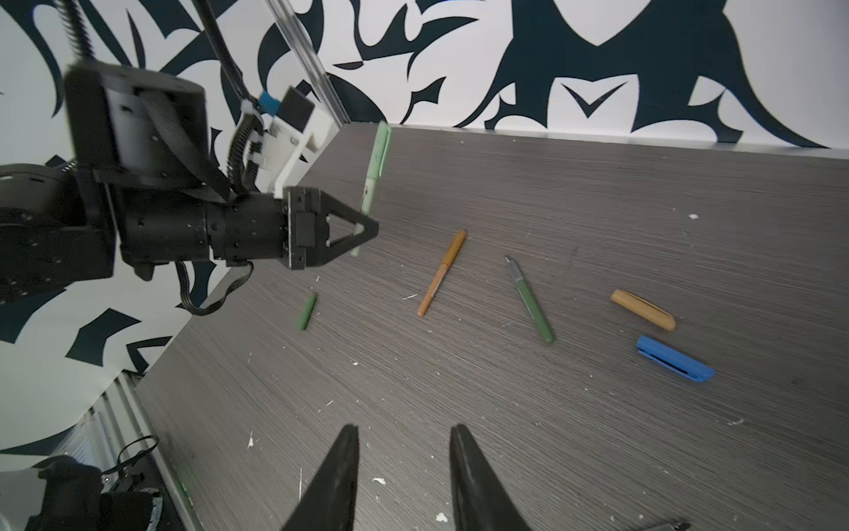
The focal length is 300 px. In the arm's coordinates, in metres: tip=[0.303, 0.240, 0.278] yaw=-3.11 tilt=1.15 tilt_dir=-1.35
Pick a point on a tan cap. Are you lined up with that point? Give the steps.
Tan cap: at (644, 309)
Going straight down, the gripper lands at: (504, 484)
Error right in the picture ≈ 0.173 m
Error up in the picture ≈ 0.139 m
Picture right, in the arm's axes = (cos(yaw), sin(yaw)) = (cos(-3.11), sin(-3.11)) = (-1.000, -0.032)
Picture up, in the arm's axes = (-sin(yaw), cos(yaw)) = (0.032, -1.000)
Move = error right × picture right + error up × picture up = 0.173 × (-1.000, -0.032) + 0.139 × (0.032, -1.000) = (-0.169, -0.145) m
Goal = tip + move = (0.303, 0.240) + (-0.169, -0.145) = (0.134, 0.095) m
Length of the move = √((-0.169)² + (-0.145)²) = 0.223 m
Lined up (within 0.02 m)? 0.223 ≥ 0.02, so no
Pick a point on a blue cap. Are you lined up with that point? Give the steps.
Blue cap: at (675, 359)
Going straight down, the gripper lands at: (504, 484)
Error right in the picture ≈ 0.179 m
Error up in the picture ≈ 0.088 m
Picture right, in the arm's axes = (cos(yaw), sin(yaw)) = (cos(-3.11), sin(-3.11)) = (-1.000, -0.032)
Picture up, in the arm's axes = (-sin(yaw), cos(yaw)) = (0.032, -1.000)
Move = error right × picture right + error up × picture up = 0.179 × (-1.000, -0.032) + 0.088 × (0.032, -1.000) = (-0.176, -0.094) m
Goal = tip + move = (0.303, 0.240) + (-0.176, -0.094) = (0.127, 0.146) m
Length of the move = √((-0.176)² + (-0.094)²) = 0.200 m
Lined up (within 0.02 m)? 0.200 ≥ 0.02, so no
